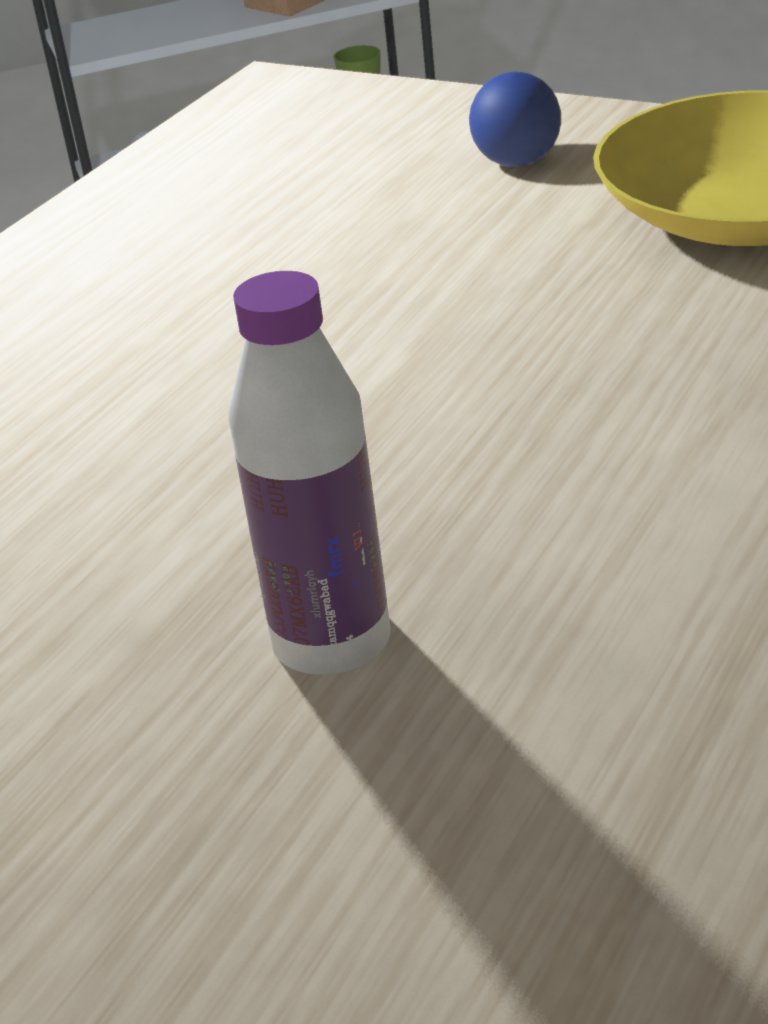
Prompt: How far back from the lens is the ball seen at [515, 119]? Round it.
Response: Approximately 38 inches

Prompt: How far back from the lens is pixel [715, 191]? Round it.
Response: Approximately 37 inches

Prompt: How far back from the lens is the bottle seen at [306, 481]? Round it.
Response: Approximately 23 inches

Prompt: How far back from the lens is pixel [418, 410]? Round it.
Response: Approximately 31 inches

Prompt: How far back from the lens is pixel [271, 526]? Round it.
Response: Approximately 23 inches

Prompt: How far back from the lens is pixel [339, 666]? Round it.
Response: Approximately 25 inches

Prompt: Given 50 inches, is pixel [343, 398] nearer the camera than that? (yes/no)
Response: Yes

Prompt: Give the depth of pixel [459, 403] relative to the camera. Round it.
Response: Approximately 31 inches

